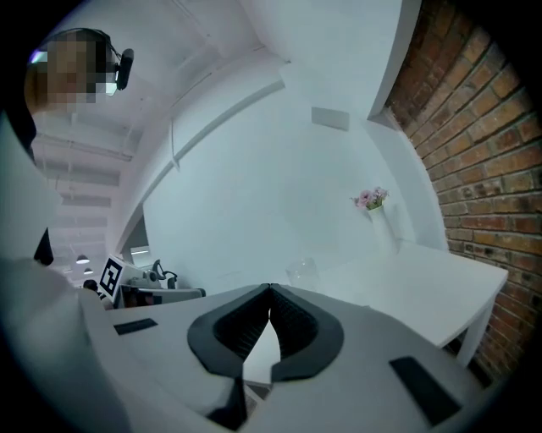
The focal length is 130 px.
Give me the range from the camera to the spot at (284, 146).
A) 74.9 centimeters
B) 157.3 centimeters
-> A
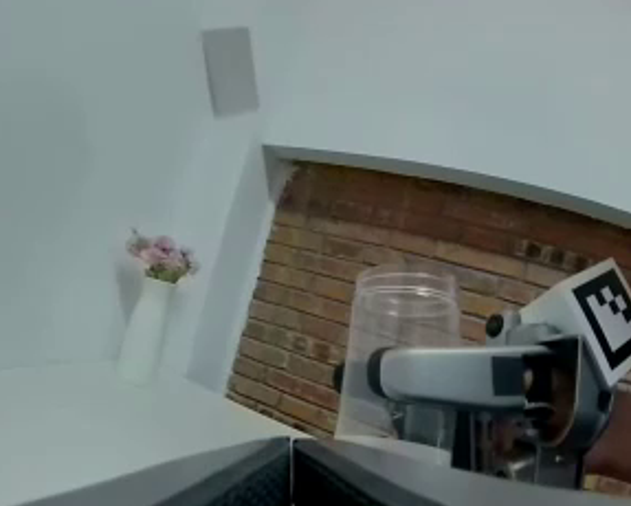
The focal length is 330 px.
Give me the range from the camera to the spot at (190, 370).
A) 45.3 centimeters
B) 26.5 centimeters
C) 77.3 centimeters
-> C
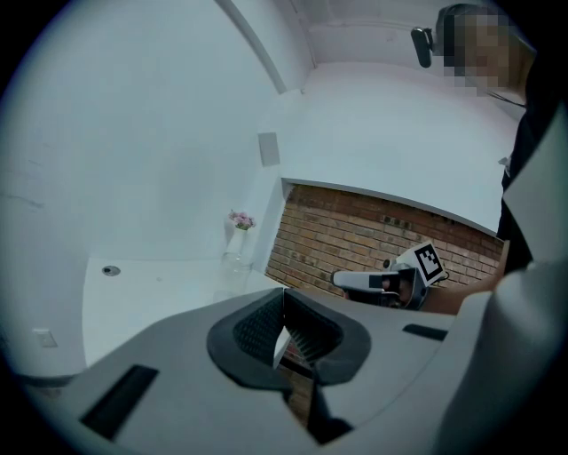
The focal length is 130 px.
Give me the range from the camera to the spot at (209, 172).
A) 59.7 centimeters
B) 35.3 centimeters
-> A
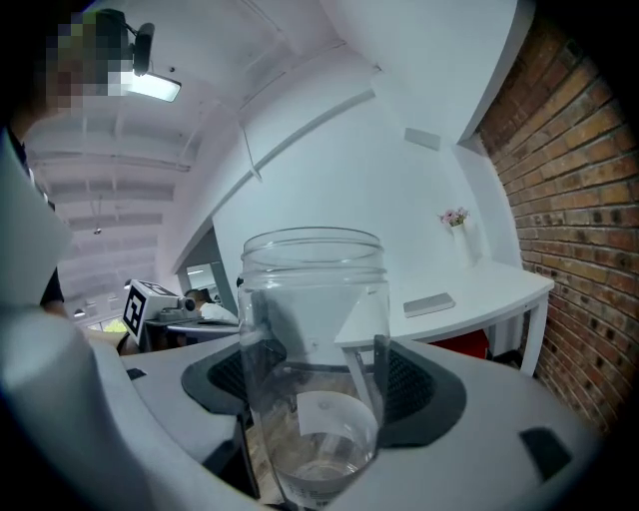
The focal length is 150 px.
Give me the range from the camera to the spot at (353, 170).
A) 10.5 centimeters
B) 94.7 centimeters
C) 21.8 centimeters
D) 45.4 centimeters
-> B
